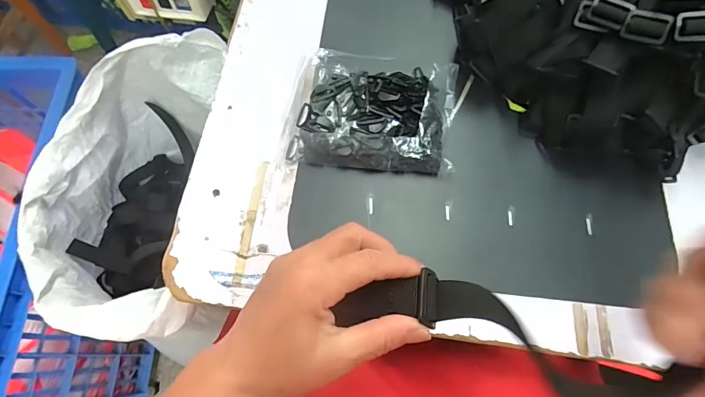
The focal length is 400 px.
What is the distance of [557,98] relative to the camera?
40.6 centimetres

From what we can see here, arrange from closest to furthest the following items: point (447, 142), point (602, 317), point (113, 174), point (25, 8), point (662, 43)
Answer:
point (662, 43), point (602, 317), point (447, 142), point (113, 174), point (25, 8)

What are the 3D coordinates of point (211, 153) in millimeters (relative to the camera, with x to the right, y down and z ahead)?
(-153, -49, 430)

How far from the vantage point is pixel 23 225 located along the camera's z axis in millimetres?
483

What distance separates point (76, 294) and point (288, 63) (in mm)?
386

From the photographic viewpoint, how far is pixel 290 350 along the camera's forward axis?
8.33 inches

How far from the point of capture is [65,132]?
499mm

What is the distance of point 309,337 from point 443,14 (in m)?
0.436

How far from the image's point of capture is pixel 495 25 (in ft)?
1.368

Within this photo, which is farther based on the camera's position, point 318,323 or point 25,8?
point 25,8

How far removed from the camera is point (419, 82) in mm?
445

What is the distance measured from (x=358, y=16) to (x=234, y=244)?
12.68 inches

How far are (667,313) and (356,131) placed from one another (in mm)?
307

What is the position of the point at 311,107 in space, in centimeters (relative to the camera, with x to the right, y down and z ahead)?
(-4.6, -10.2, 44.4)

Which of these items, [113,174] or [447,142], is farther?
[113,174]

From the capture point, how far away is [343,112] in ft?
1.466

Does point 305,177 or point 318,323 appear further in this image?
point 305,177

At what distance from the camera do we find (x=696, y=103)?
34.2cm

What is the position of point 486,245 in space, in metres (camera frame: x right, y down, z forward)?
(0.134, 0.047, 0.396)

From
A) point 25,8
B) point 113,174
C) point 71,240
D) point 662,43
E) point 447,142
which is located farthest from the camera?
point 25,8

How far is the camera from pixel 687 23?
1.015ft

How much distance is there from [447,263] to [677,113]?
0.242 meters

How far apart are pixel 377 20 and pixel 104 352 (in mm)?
778
